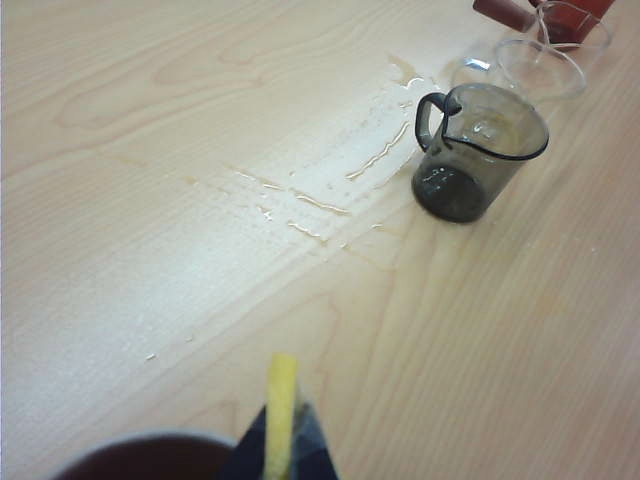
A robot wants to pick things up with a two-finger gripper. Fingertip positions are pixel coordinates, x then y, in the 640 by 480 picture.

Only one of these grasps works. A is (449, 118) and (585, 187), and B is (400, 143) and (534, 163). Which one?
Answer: B

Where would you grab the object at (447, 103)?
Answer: [[400, 117], [533, 192]]

